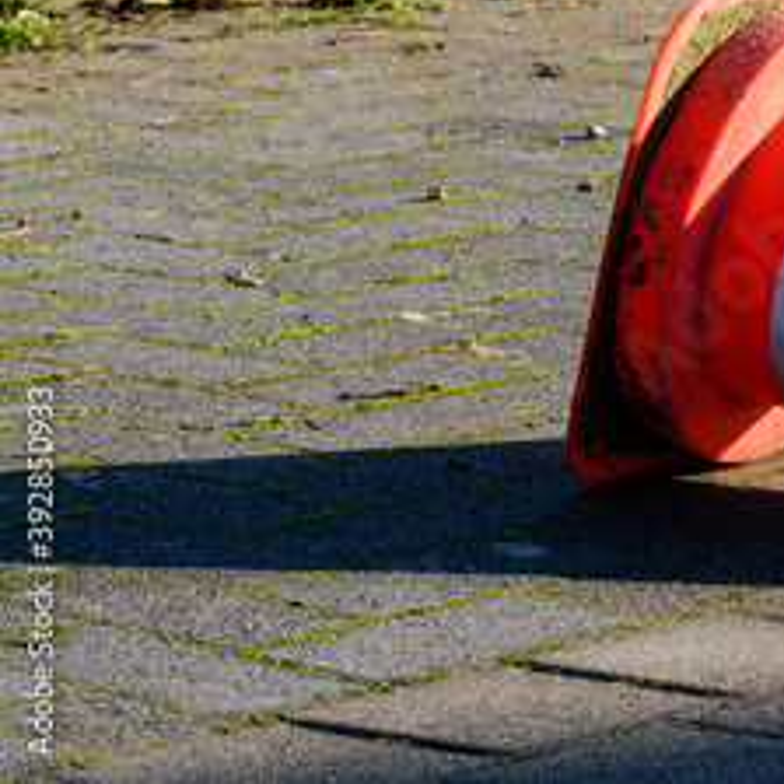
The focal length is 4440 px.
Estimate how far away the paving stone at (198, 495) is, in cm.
653.1
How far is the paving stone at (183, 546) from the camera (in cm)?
618.4
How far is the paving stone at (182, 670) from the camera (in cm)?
540.6
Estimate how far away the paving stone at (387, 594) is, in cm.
591.4
